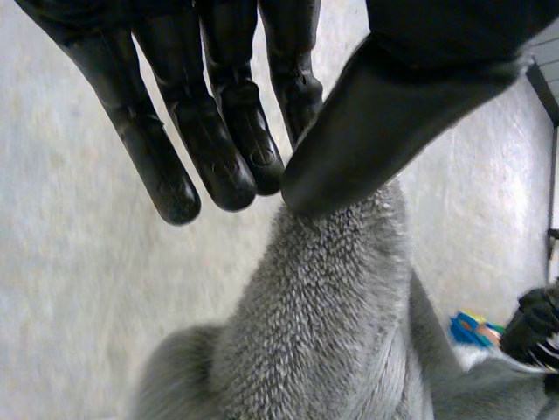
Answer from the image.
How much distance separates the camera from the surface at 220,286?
Around 71.1 cm.
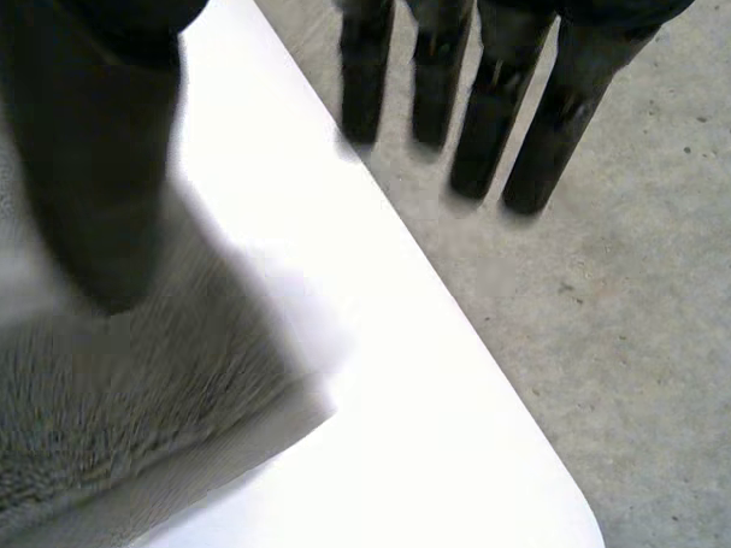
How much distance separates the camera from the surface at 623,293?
Around 46.8 cm.
